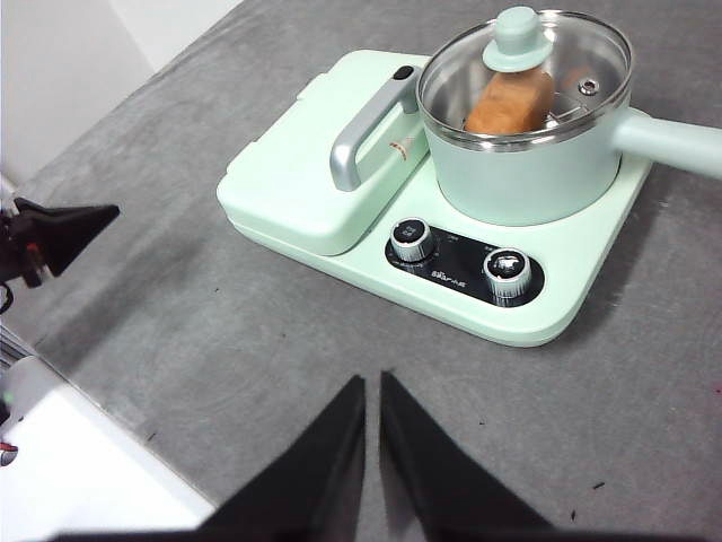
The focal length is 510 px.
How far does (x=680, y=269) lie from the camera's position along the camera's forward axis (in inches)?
16.15

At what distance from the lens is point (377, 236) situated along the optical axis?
44.6cm

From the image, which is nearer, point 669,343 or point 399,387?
point 399,387

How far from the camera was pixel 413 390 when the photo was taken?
41.2 centimetres

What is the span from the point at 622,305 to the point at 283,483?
39.2 cm

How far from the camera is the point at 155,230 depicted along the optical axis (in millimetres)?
638

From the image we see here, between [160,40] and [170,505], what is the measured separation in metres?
1.322

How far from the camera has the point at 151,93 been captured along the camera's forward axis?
87.4cm

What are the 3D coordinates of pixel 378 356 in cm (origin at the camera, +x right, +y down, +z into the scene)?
(0.7, 7.5, 43.9)

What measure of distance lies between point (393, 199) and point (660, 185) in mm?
243

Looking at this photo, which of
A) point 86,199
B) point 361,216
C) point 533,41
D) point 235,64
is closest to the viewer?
point 533,41

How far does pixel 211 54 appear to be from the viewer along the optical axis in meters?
0.902

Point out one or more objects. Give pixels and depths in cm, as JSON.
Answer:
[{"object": "potato", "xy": [510, 102], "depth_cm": 38.0}, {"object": "small steamer", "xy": [514, 171], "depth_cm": 36.8}]

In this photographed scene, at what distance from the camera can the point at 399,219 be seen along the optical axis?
451 millimetres

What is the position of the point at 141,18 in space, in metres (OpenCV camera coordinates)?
(-0.604, -0.662, 1.350)

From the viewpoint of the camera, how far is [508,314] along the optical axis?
1.207 feet

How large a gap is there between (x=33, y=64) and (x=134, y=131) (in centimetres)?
75.2

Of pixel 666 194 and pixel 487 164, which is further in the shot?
pixel 666 194
